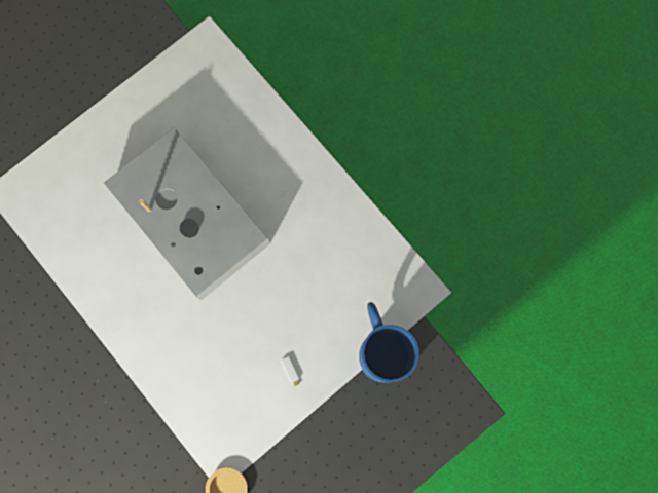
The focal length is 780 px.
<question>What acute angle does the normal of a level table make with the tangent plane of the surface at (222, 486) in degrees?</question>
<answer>90</answer>
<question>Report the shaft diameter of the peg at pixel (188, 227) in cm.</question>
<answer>2.6</answer>
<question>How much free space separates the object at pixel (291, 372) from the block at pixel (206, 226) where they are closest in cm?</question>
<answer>13.4</answer>
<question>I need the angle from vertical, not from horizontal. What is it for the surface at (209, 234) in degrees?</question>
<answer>90</answer>
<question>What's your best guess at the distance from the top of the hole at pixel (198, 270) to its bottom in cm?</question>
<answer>1.2</answer>
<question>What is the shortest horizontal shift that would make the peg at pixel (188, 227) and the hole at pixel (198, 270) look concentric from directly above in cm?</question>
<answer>5.9</answer>
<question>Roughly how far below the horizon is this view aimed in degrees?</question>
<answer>80</answer>
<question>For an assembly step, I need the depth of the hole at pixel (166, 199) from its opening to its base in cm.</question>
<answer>0.7</answer>
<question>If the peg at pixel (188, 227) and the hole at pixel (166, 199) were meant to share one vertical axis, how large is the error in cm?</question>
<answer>5.3</answer>
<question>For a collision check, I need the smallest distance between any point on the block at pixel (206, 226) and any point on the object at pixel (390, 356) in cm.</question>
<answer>16.1</answer>
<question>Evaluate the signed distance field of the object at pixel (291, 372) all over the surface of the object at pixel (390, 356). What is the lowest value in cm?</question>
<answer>8.4</answer>
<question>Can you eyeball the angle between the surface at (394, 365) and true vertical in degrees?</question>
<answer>90</answer>
